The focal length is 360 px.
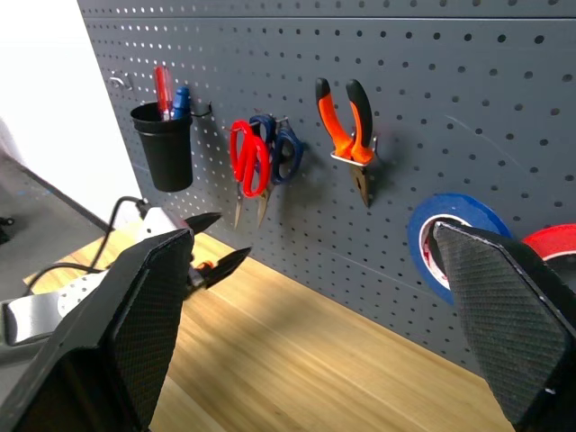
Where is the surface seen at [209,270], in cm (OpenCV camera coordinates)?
(-10.1, 7.7, 48.3)

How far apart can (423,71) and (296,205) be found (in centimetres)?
25.9

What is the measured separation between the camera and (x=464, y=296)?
3.53 inches

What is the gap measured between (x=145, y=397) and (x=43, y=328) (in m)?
0.383

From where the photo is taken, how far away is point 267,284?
0.579 m

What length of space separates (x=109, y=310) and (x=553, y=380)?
3.16 inches

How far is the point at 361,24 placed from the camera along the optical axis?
32.9cm

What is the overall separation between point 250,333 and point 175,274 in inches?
17.85

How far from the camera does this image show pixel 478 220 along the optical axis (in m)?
0.333

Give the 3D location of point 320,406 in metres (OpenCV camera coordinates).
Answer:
(0.044, 0.228, 0.415)

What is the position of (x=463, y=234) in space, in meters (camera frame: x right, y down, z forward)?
(0.046, 0.005, 0.090)

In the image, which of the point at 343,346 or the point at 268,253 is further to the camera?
the point at 268,253

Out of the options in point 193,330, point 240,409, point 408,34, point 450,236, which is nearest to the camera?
point 450,236

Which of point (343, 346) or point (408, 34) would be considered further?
point (343, 346)

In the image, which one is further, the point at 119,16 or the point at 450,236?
the point at 119,16

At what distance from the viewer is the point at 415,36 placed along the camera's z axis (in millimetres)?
305

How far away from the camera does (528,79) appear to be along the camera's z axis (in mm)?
270

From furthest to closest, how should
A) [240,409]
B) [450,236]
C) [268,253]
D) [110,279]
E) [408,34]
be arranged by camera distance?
[268,253]
[240,409]
[408,34]
[450,236]
[110,279]

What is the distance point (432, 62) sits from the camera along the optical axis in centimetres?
30.6

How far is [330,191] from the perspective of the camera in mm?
459

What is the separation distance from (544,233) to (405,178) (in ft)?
0.434

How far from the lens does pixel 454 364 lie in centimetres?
44.2

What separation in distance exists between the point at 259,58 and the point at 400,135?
0.194 m
